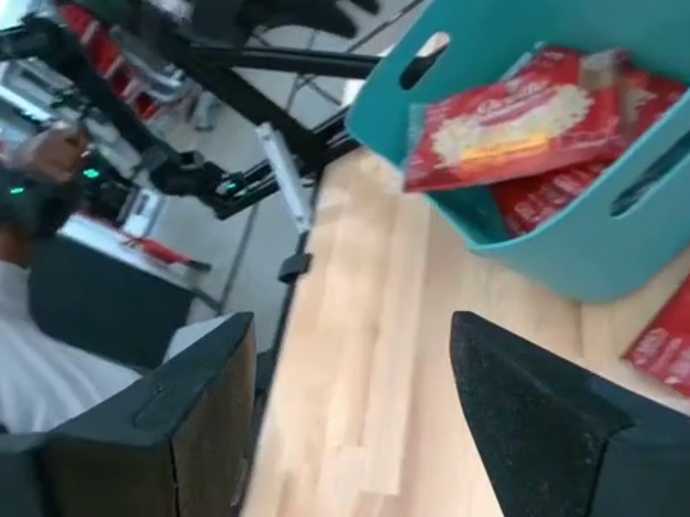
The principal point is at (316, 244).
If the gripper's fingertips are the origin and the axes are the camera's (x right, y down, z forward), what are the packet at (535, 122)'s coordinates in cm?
(15.0, -10.8, 24.4)
